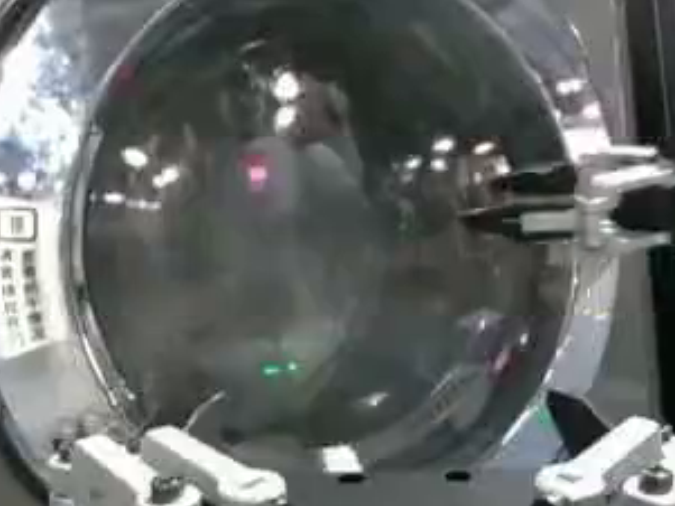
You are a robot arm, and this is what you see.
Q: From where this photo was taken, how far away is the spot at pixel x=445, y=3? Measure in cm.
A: 59.9
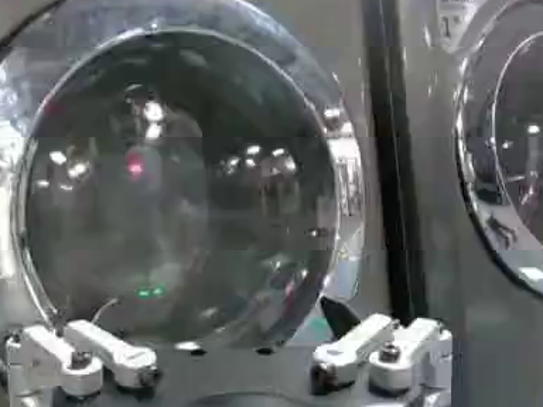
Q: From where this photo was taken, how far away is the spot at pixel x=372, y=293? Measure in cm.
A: 76.3
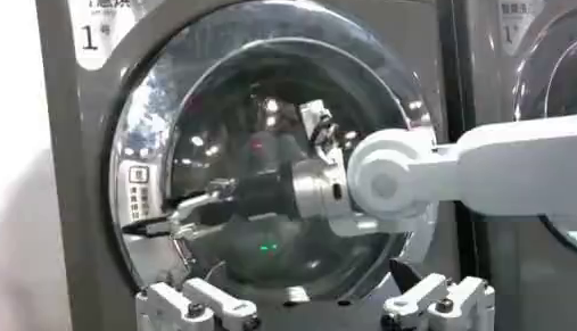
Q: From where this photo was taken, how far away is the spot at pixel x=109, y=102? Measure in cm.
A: 50.4
